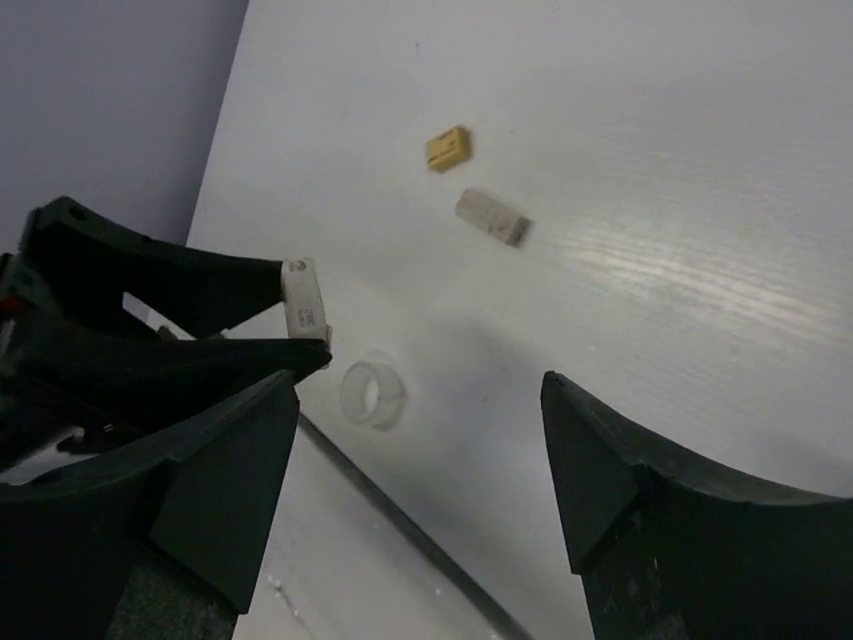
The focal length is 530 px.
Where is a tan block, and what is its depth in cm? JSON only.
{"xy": [448, 148], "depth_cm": 37.2}
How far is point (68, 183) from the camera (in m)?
0.646
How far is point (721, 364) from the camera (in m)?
0.247
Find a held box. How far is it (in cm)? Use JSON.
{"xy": [305, 300], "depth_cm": 26.8}
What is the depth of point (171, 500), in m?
0.080
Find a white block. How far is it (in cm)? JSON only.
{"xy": [491, 216], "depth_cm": 34.0}
